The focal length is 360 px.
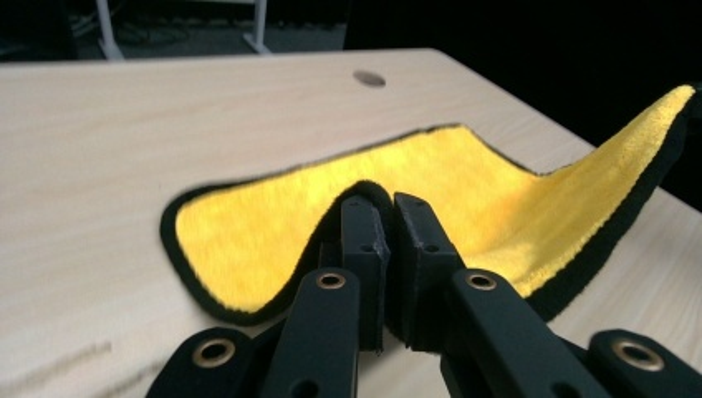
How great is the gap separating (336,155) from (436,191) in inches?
4.11

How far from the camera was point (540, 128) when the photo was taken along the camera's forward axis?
0.544 m

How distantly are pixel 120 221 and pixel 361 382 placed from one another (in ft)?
0.622

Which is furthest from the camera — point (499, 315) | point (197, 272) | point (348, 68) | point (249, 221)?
point (348, 68)

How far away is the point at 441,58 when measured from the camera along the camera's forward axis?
2.180ft

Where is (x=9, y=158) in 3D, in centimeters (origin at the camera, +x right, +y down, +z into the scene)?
(-24.7, -3.0, 25.8)

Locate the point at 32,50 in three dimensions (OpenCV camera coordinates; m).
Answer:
(-1.196, -0.557, 1.340)

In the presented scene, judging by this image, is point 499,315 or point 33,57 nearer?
point 499,315

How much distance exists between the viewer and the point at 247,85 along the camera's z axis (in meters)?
0.418

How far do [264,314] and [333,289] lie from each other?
0.163 m

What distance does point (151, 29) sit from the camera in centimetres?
206.5

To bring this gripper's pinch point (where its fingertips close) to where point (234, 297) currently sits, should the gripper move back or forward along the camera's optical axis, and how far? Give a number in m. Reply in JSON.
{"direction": "forward", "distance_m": 0.109}

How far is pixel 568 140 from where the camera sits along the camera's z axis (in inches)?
21.21

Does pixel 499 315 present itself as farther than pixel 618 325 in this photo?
No

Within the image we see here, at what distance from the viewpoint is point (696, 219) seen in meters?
0.449

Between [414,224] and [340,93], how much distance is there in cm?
39.6

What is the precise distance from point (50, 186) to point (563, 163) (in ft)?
1.788

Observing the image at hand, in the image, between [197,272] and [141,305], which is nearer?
[141,305]

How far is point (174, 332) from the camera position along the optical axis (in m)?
0.199

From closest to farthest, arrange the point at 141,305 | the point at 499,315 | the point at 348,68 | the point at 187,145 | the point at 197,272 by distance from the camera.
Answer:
1. the point at 499,315
2. the point at 141,305
3. the point at 197,272
4. the point at 187,145
5. the point at 348,68

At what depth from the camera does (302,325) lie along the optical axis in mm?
60

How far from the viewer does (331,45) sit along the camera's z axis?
262.7cm

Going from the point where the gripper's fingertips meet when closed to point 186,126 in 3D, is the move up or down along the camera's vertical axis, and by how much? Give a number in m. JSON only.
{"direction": "up", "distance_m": 0.075}

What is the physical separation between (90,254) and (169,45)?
212.8cm

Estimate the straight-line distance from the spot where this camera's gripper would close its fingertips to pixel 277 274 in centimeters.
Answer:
14.8

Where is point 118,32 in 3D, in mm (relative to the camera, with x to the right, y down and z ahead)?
(-1261, -903, 1929)

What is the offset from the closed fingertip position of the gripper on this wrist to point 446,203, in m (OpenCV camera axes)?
(0.080, -0.004, 0.226)
